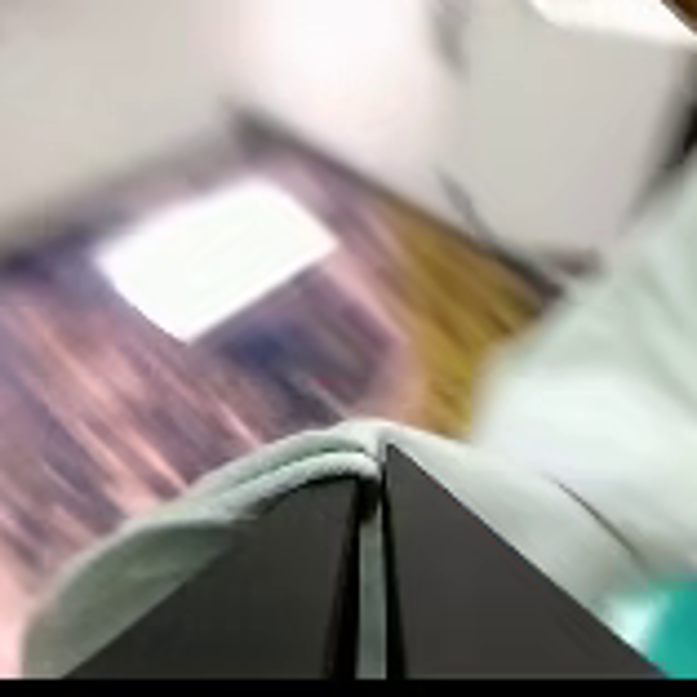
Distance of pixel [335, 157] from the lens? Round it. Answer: 156 cm
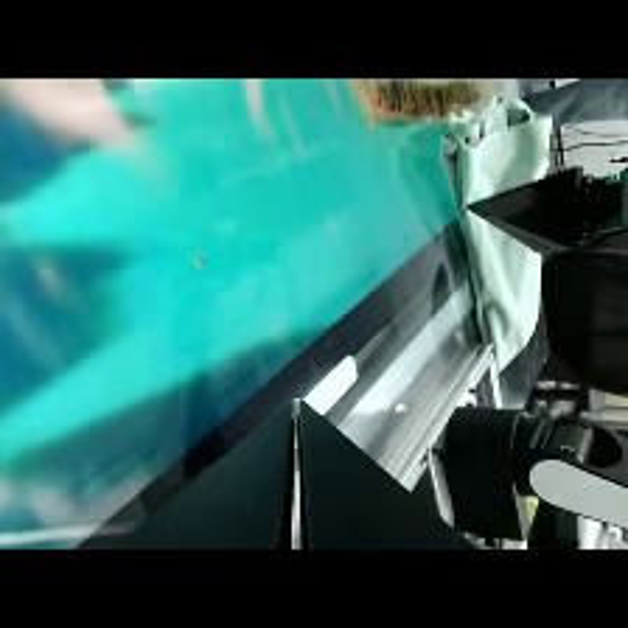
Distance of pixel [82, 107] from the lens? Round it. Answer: 39 cm
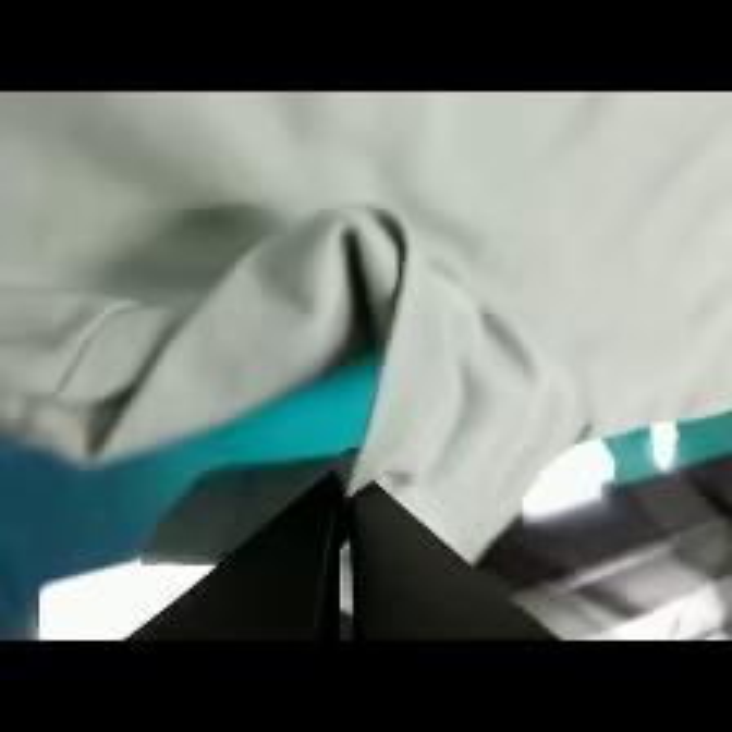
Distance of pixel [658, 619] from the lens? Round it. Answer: 44 cm
